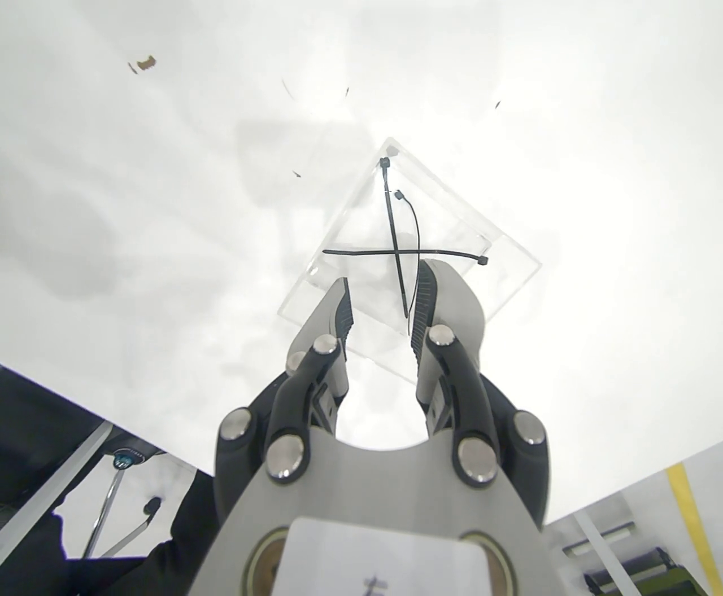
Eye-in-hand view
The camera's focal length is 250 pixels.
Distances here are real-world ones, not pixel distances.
The spot at pixel (327,155) lies at a distance from the spot at pixel (662,482) of about 242.7 centimeters.
Measured from the camera, the spot at pixel (554,315) is 18.3 centimeters away.
The vector from the spot at pixel (360,275) to the spot at pixel (665,215) has a length of 19.5 centimeters.
In the depth comparison of the spot at pixel (662,482) and the spot at pixel (360,275), the closer one is the spot at pixel (360,275).
From the spot at pixel (660,207) to the spot at pixel (404,399) it is 21.6 centimeters.
Ranking the spot at pixel (665,215) and the spot at pixel (327,155) by depth, the farther comes out as the spot at pixel (665,215).
The spot at pixel (404,399) appears at a camera distance of 20.6 centimeters.
From the look of it, the spot at pixel (660,207) is 15.6 centimeters from the camera.
